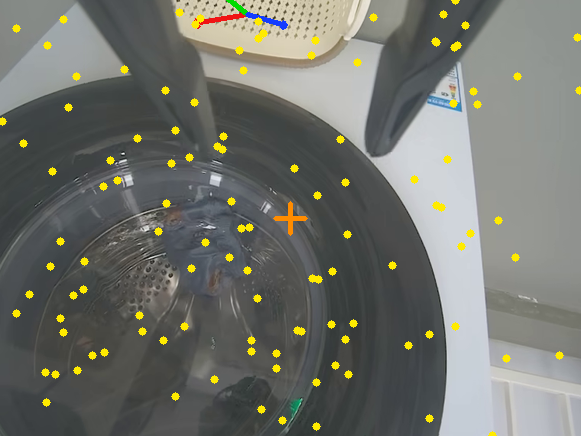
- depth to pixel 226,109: 385 millimetres
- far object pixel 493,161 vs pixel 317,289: pixel 493,161
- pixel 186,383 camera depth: 317 millimetres
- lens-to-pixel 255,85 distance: 466 millimetres
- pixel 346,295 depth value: 331 millimetres
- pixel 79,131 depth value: 350 millimetres
